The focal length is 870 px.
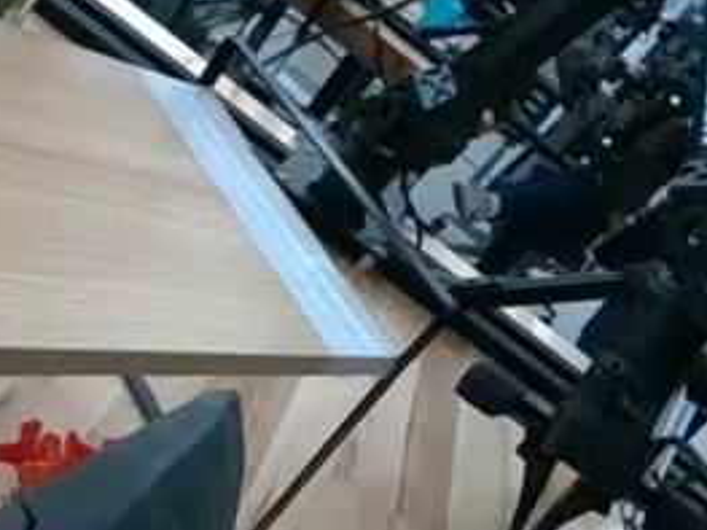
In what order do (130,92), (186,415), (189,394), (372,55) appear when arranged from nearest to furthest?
1. (186,415)
2. (130,92)
3. (189,394)
4. (372,55)

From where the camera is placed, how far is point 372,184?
81.6 cm

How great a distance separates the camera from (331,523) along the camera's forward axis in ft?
1.679

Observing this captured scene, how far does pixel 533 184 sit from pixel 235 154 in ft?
5.826

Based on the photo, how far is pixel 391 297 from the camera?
31.58 inches

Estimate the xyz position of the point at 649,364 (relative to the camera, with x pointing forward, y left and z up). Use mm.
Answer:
(559, -195, -65)

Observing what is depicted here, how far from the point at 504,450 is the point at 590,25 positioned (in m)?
0.350

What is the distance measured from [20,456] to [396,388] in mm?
329

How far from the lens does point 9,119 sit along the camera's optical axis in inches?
13.24

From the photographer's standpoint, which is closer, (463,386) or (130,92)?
(130,92)

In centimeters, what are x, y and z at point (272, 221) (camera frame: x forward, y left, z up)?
(40.7, 3.6, 2.0)

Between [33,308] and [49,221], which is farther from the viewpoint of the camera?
[49,221]

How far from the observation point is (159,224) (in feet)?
1.134

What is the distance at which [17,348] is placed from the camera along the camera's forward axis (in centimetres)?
24.9

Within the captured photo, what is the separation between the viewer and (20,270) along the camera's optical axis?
0.903ft

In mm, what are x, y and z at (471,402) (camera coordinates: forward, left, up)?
(598, -83, -95)

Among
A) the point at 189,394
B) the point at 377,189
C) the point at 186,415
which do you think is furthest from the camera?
the point at 377,189

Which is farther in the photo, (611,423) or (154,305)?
(611,423)

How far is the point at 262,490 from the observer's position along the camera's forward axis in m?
0.498

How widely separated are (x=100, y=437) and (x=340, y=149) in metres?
0.436

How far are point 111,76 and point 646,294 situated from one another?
36.6 centimetres

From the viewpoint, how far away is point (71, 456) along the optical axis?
415 mm

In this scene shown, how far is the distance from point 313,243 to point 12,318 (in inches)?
7.05
